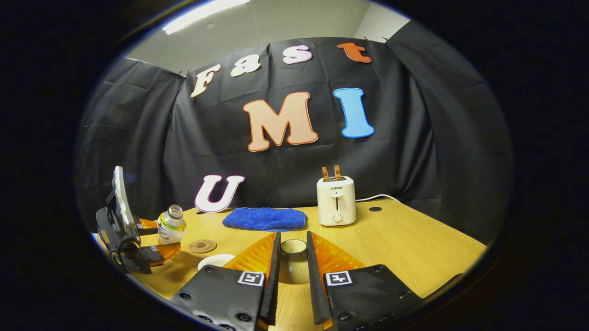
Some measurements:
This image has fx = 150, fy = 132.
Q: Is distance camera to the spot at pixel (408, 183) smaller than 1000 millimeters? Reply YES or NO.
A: YES
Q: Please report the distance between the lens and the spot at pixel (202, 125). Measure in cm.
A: ~86.7 centimeters
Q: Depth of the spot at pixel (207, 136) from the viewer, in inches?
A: ~33.9 inches
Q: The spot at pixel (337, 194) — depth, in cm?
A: ~43.6 centimeters
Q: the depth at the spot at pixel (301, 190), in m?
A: ~0.782 meters
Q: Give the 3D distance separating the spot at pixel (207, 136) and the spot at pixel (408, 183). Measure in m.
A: ~1.254 meters
